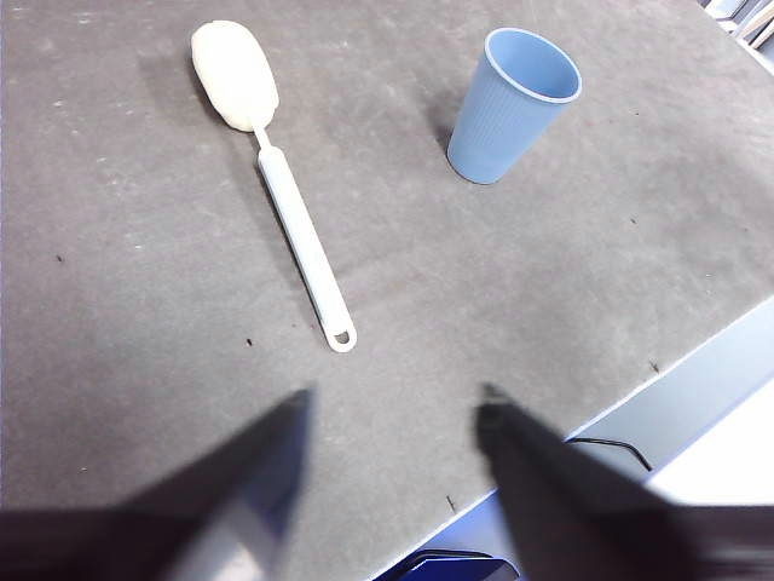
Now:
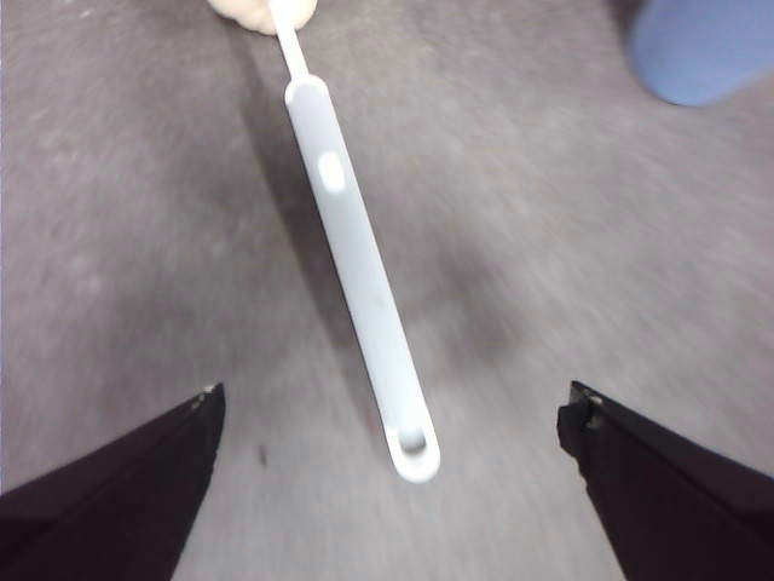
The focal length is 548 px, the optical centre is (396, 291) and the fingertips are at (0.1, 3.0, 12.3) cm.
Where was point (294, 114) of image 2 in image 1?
[264, 166]
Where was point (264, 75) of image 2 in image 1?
[240, 151]
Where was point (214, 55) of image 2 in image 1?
[210, 138]
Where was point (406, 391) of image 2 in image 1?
[337, 306]
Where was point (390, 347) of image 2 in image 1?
[326, 283]
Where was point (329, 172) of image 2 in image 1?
[286, 194]
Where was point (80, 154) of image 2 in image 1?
[128, 181]
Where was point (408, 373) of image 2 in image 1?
[337, 297]
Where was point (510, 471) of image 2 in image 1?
[397, 352]
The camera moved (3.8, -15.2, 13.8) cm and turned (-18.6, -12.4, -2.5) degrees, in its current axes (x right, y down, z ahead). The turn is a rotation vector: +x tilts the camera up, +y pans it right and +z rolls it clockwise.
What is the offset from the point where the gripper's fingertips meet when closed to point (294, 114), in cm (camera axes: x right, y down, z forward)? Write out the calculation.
In image 1: (264, 166)
Lens distortion: small
Corrected for the turn = (264, 166) rotated by (18.6, 12.4, 2.5) degrees = (387, -41)
Disparity in y = -41 − 114 = -155 px
Pixels from centre = -41 − 291 = -332 px
Depth = (focal length × move down − pixels from centre × move ahead) ÷ disparity = (548 × (-15.2) − (-332) × 13.8) ÷ (-155) = (-8329.6 − (-4581.6)) ÷ (-155) = -3748 ÷ (-155) = 24.2 cm
Right of the camera = (x − centre x) × depth ÷ focal length = (294 − 396) × 24.2 ÷ 548 = -4.5 cm
Down from the camera = (y − centre y) × depth ÷ focal length = (114 − 291) × 24.2 ÷ 548 = -7.8 cm
From the fingertips = (right, down, depth) − fingertips = (-4.5, -7.8, 24.2) − (0.1, 3.0, 12.3) = (-4.6, -10.8, 11.9) cm
Is that point where the fingertips would close? no
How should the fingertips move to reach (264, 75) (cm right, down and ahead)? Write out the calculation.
In image 1: (240, 151)
Lens distortion: small
Corrected for the turn = (240, 151) rotated by (18.6, 12.4, 2.5) degrees = (361, -59)
Disparity in y = -59 − 75 = -134 px
Pixels from centre = -59 − 291 = -350 px
Depth = (focal length × move down − pixels from centre × move ahead) ÷ disparity = (548 × (-15.2) − (-350) × 13.8) ÷ (-134) = (-8329.6 − (-4830)) ÷ (-134) = -3499.6 ÷ (-134) = 26.1 cm
Right of the camera = (x − centre x) × depth ÷ focal length = (264 − 396) × 26.1 ÷ 548 = -6.3 cm
Down from the camera = (y − centre y) × depth ÷ focal length = (75 − 291) × 26.1 ÷ 548 = -10.3 cm
From the fingertips = (right, down, depth) − fingertips = (-6.3, -10.3, 26.1) − (0.1, 3.0, 12.3) = (-6.4, -13.3, 13.8) cm
Is that point where the fingertips would close? no
